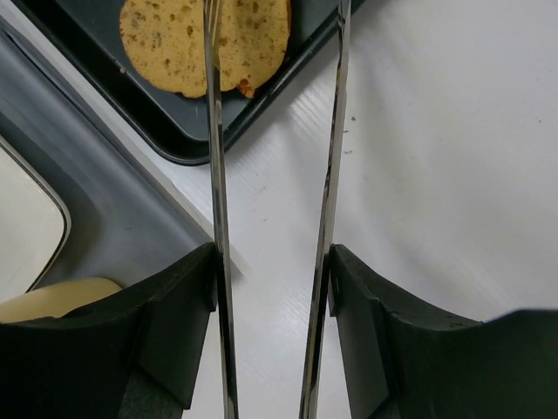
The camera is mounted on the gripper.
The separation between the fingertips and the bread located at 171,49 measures 15 cm.
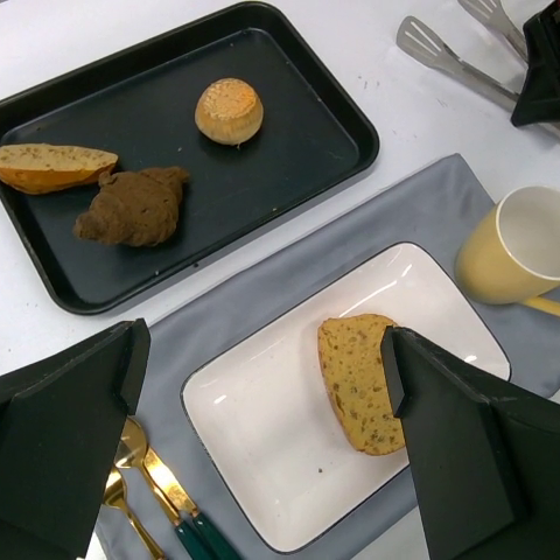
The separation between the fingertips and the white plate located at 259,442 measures 24 cm.
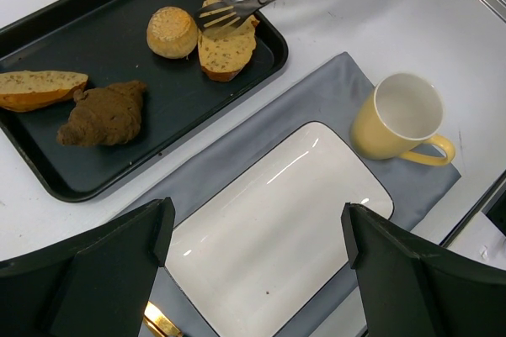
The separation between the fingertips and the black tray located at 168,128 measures 29 cm.
